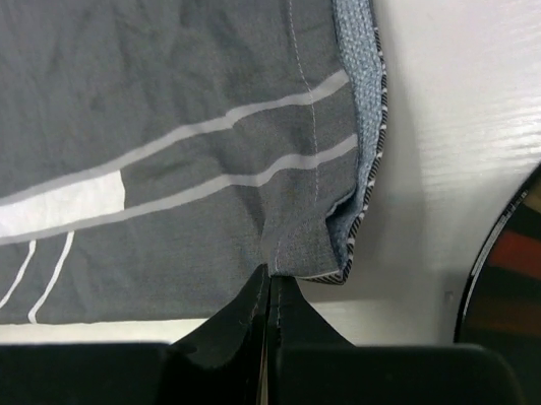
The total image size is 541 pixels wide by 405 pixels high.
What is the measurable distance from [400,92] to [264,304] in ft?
0.342

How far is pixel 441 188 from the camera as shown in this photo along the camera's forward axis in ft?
0.498

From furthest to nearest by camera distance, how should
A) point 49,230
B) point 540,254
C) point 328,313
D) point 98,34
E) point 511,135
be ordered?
1. point 49,230
2. point 98,34
3. point 328,313
4. point 511,135
5. point 540,254

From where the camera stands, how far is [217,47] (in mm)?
198

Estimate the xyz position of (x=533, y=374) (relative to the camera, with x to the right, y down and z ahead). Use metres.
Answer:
(0.086, 0.056, 0.124)

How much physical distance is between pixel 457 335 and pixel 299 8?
0.479ft

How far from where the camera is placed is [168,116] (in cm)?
21.5

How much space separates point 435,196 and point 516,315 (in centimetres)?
5.1

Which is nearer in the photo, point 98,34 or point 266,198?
point 266,198

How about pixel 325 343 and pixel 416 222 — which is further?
pixel 416 222

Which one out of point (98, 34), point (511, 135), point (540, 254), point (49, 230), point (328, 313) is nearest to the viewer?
point (540, 254)

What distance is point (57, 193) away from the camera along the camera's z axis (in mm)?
270

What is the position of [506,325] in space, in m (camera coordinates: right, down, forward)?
(0.077, 0.040, 0.125)

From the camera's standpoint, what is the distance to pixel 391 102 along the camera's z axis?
0.161 m

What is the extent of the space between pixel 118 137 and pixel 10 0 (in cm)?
14.1

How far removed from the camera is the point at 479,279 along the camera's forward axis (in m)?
0.124

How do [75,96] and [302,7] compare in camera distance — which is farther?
[75,96]

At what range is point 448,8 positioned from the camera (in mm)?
150

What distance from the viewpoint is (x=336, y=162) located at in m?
0.163

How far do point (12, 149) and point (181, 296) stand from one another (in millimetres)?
183

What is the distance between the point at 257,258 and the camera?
0.182 meters

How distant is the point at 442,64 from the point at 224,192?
0.357 feet

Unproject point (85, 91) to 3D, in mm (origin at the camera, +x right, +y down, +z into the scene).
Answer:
(-110, -66, 248)
